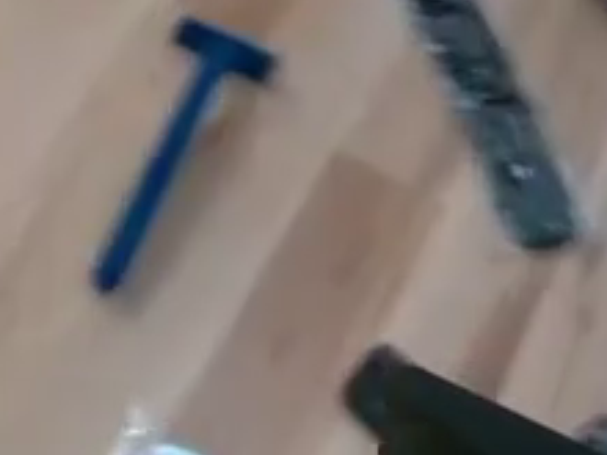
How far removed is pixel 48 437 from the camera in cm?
25.8

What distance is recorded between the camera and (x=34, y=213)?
0.952 ft

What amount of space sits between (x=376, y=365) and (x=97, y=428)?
95 millimetres

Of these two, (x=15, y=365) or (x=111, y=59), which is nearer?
(x=15, y=365)

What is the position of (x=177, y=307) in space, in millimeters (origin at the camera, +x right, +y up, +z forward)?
(-41, -26, 292)

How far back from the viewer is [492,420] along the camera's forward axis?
9.4cm

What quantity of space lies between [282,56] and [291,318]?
10.9 centimetres

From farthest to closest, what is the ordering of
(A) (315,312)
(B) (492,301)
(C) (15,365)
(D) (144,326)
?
(B) (492,301) > (A) (315,312) > (D) (144,326) > (C) (15,365)

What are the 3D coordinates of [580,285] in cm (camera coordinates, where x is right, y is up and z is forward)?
(9.5, -2.1, 34.9)

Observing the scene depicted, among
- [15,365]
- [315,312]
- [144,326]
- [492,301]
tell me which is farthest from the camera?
[492,301]

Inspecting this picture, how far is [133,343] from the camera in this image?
281 millimetres

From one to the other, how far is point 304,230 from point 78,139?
86 mm

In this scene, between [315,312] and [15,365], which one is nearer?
[15,365]

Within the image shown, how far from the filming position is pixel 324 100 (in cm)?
35.2

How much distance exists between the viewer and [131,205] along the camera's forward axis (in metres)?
0.30

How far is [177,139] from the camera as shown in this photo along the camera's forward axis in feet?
1.02

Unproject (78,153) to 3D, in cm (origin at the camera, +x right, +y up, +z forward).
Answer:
(-7.9, 2.6, 30.7)

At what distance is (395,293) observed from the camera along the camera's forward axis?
32.2cm

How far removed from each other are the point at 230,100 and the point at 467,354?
122mm

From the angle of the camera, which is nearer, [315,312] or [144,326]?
[144,326]

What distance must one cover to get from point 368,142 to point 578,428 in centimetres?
12.1

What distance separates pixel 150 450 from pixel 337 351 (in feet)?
0.24

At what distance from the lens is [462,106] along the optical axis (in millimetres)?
370
